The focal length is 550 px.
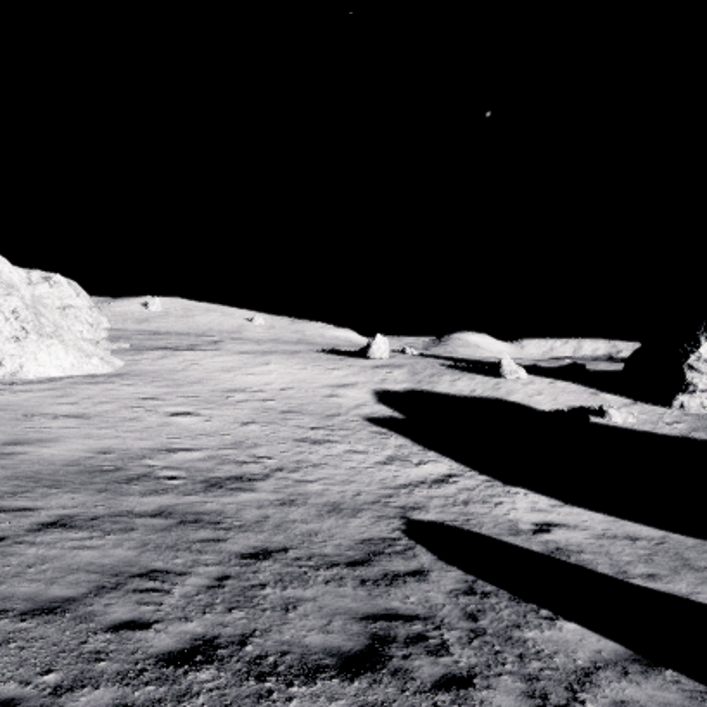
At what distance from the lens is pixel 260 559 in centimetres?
995

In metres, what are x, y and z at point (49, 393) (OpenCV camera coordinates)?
(-14.37, 1.92, 24.63)

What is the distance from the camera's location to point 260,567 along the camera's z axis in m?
9.49

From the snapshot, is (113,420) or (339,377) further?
(339,377)

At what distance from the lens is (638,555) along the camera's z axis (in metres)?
14.1

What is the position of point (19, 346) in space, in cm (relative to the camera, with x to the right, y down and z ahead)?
(-1805, -32, 2835)

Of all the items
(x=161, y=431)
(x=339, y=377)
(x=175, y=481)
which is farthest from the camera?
(x=339, y=377)

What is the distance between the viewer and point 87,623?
636cm

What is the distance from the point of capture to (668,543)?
15.7m

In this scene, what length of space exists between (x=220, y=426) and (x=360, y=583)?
14334mm

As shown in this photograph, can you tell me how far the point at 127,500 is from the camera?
1240 centimetres

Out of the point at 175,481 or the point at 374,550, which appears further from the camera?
the point at 175,481

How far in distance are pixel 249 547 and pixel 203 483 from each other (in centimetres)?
480

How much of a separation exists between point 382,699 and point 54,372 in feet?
93.3

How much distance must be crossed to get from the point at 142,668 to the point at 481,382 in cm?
3235

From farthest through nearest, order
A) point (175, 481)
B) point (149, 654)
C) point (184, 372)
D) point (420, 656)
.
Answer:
point (184, 372) → point (175, 481) → point (420, 656) → point (149, 654)

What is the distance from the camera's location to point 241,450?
1943 cm

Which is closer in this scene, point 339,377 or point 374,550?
point 374,550

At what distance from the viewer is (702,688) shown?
292 inches

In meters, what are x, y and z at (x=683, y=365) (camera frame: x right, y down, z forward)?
(18.11, 0.99, 33.11)

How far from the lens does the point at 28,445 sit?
1615cm

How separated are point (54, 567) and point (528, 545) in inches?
425

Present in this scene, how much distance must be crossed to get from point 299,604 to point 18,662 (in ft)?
13.4
